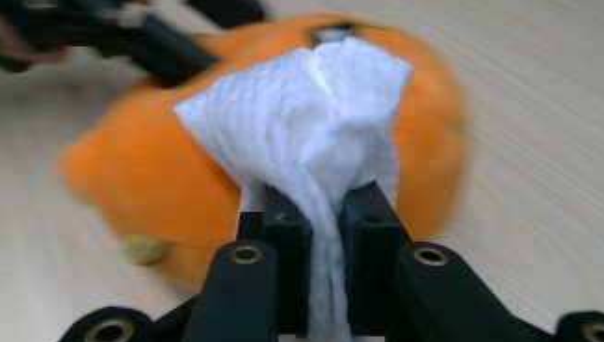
<question>Is the white wet wipe at (316,118) more in the foreground than point (34,285)?</question>
<answer>yep</answer>
<question>What is the true 3D distance from point (315,78) to the white wet wipe at (316,118), in mm? Digits only.</question>
<answer>11</answer>
<question>What's the distance from my viewpoint to point (315,78), in mm? Digits only.</question>
<answer>93</answer>
<question>Need depth of point (406,17) from the camera. Measure in mm. Digits only.</question>
<answer>341</answer>
<question>What depth would a depth sensor at the camera report for point (290,235), in mm? Digits only.</question>
<answer>76</answer>
<question>Report the depth value at point (393,341). Measure in mm. Digits only.</question>
<answer>73</answer>
<question>I need to know which is nearer the camera, point (99,236) or point (253,246).</question>
<answer>point (253,246)</answer>
